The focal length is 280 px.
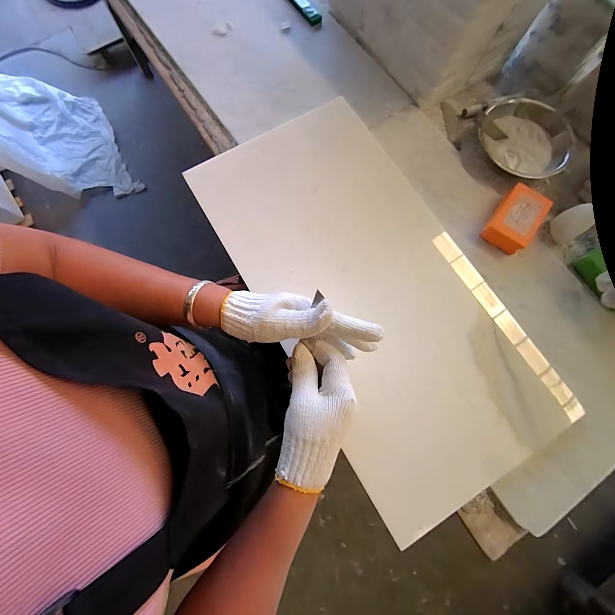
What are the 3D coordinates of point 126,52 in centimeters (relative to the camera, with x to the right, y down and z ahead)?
(-100.7, -142.3, 154.9)

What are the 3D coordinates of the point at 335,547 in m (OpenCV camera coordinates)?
(0.111, 0.938, 1.087)

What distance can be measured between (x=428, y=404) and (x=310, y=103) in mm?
536

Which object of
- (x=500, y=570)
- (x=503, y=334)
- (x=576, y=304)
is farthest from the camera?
(x=500, y=570)

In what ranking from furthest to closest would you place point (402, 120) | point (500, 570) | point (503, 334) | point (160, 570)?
point (500, 570) > point (402, 120) > point (503, 334) > point (160, 570)

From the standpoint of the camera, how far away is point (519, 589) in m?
1.08

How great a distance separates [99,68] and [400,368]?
7.553 ft

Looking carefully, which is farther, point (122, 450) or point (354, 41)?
point (354, 41)

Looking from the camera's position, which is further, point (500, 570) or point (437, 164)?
point (500, 570)

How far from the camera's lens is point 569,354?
409mm

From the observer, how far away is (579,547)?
1.15m

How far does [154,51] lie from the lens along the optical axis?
1.806ft

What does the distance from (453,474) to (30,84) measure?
101.16 inches

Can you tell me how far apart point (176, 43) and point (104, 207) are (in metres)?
1.18

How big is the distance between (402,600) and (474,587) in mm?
307

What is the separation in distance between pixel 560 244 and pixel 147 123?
6.323 feet

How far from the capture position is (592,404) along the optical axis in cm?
38.8

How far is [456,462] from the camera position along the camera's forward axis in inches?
13.99

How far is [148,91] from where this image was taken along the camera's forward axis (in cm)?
159.5

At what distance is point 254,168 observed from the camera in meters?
0.47

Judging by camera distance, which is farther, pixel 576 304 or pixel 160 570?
pixel 576 304

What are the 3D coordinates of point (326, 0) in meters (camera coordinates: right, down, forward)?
(0.039, -0.636, 0.576)

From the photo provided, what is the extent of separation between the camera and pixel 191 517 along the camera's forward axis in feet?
0.66
